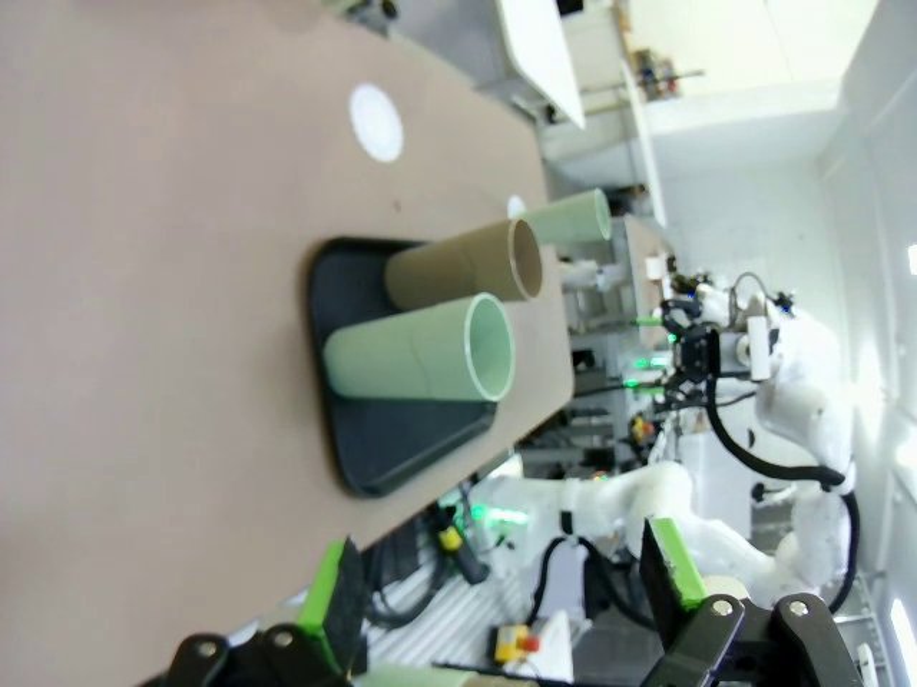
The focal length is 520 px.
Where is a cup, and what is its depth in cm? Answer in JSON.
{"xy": [447, 351], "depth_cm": 39.0}
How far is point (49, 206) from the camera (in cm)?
25.4
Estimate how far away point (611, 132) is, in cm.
336.0
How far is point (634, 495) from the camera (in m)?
0.88
